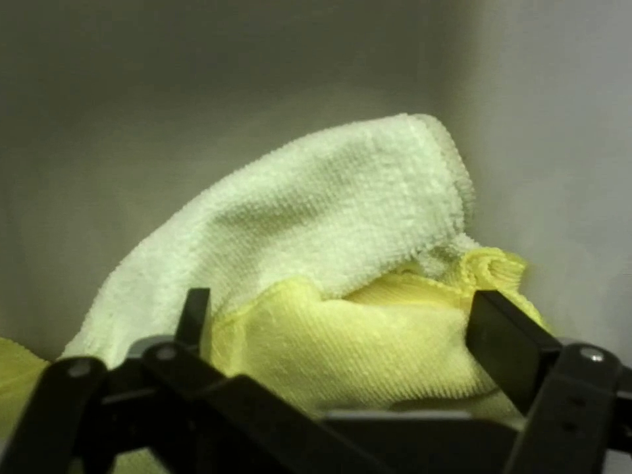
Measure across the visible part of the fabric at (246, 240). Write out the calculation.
Physical span ≈ 13.6 cm
Edges: (106, 280), (469, 177)
Span in the image = √((469 - 106)² + (280 - 177)²) = 377 px
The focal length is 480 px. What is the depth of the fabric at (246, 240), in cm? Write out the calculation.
Depth = focal length × physical span / span in the image = 480 × 13.6 / 377 = 17.3 cm
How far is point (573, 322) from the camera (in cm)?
14.7
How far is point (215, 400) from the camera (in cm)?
9.1
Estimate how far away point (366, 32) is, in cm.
17.7
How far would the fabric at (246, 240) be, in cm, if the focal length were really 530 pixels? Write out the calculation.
Depth = focal length × physical span / span in the image = 530 × 13.6 / 377 = 19.1 cm
